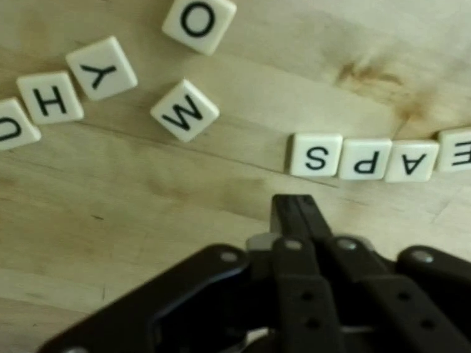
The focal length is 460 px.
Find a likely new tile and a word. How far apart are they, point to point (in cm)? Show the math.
Likely new tile: at (202, 10), depth ≈ 14.6 cm
Word: at (364, 159), depth ≈ 18.3 cm
Gap in the image plane ≈ 7.9 cm
Depth gap = 18.3 − 14.6 = 3.7 cm
Total distance = √(gap in the image plane² + depth gap²) = √(7.9² + 3.7²) = 8.7 cm
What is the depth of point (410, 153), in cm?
18.1
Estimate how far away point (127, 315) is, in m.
0.10
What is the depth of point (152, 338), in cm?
9.3
